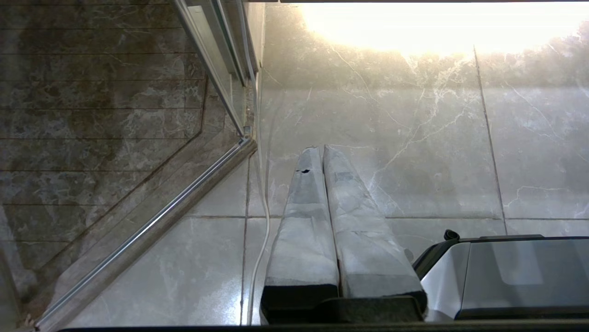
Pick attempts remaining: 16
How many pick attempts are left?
16 pick attempts
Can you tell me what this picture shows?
It shows a view of a grey tiled floor with two pale gripper fingers reaching in from the bottom, a brown tiled area behind a metal-edged frame on the left, and a silver and black object at the lower right.
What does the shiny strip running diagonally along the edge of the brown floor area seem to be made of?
It seems to be made of metal.
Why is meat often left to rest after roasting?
Resting lets the juices settle back through the meat so that fewer run out when it is cut.
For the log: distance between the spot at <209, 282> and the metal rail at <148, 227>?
16.7 cm
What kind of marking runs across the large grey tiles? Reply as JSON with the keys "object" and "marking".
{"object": "grey tiles", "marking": "pale marble-like veins"}
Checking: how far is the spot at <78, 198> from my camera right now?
62.3 cm
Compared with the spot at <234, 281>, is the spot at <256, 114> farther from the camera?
yes
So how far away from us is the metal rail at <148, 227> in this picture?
60.2 cm
